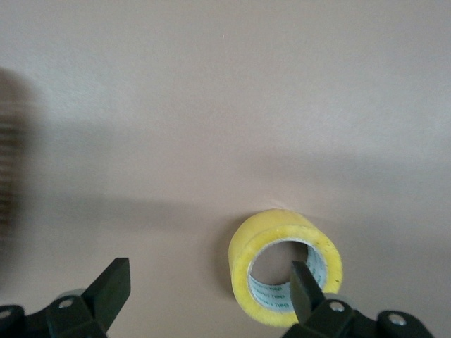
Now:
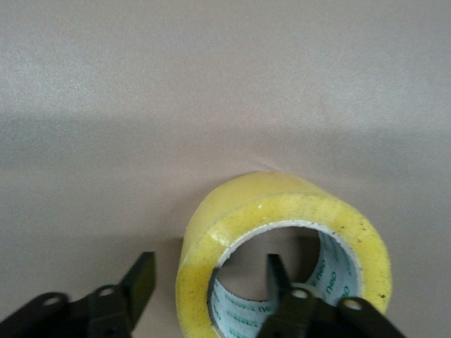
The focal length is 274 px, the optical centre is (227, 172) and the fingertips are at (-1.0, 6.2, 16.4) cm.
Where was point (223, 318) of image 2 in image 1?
[258, 295]
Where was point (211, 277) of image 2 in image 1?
[248, 273]
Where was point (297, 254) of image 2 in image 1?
[295, 252]
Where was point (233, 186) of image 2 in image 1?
[260, 218]
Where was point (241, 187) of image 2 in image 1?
[265, 219]
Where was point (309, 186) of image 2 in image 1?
[302, 220]
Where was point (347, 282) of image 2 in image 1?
[320, 273]
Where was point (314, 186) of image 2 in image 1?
[305, 221]
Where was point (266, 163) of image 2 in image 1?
[279, 204]
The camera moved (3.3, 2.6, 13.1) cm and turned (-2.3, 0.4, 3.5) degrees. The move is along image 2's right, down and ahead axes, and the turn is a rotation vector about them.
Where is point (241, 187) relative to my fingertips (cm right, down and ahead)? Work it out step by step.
In image 1: (265, 219)
Lens distortion: small, but there's too little parallax to triangulate reliably
Depth by eye ≈ 14.4 cm
Right of the camera = (x - centre x) * depth / focal length = (241 - 227) * 14.4 / 274 = 0.7 cm
Down from the camera = (y - centre y) * depth / focal length = (187 - 172) * 14.4 / 274 = 0.8 cm
From the fingertips = (right, down, depth) - fingertips = (0.7, 0.8, 14.4) - (-1.0, 6.2, 16.4) = (1.7, -5.4, -2.0) cm
Between the fingers? no
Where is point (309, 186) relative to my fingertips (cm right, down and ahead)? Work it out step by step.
In image 1: (302, 220)
Lens distortion: small, but there's too little parallax to triangulate reliably
Depth by eye ≈ 15.0 cm
Right of the camera = (x - centre x) * depth / focal length = (309 - 227) * 15.0 / 274 = 4.5 cm
Down from the camera = (y - centre y) * depth / focal length = (186 - 172) * 15.0 / 274 = 0.8 cm
From the fingertips = (right, down, depth) - fingertips = (4.5, 0.8, 15.0) - (-1.0, 6.2, 16.4) = (5.5, -5.4, -1.4) cm
Between the fingers? no
